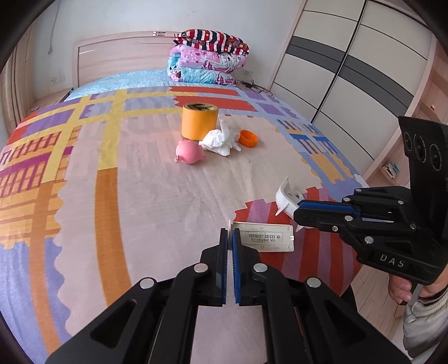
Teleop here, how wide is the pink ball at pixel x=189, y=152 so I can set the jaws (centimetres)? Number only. 3.0
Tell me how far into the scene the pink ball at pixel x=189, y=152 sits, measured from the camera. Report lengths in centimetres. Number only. 17.6
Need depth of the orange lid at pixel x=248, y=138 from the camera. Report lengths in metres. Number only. 0.253
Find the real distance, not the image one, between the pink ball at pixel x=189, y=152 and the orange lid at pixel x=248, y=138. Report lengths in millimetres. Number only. 112
